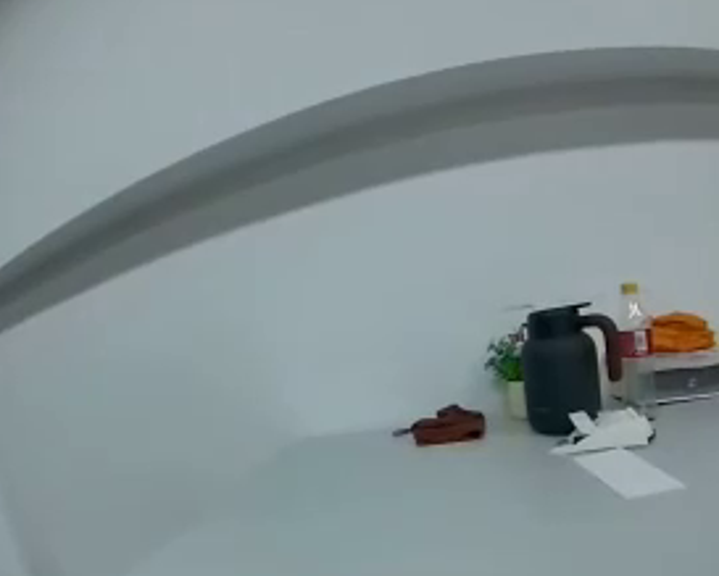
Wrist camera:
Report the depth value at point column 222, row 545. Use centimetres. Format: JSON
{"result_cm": 39.6}
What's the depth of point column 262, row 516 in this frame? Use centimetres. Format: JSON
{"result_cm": 46.5}
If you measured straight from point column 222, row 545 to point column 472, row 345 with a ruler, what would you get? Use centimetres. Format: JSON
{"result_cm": 62.5}
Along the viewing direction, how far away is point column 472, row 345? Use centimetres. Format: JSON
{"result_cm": 82.9}
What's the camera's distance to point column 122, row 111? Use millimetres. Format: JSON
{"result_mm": 949}
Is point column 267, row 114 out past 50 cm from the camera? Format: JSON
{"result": true}
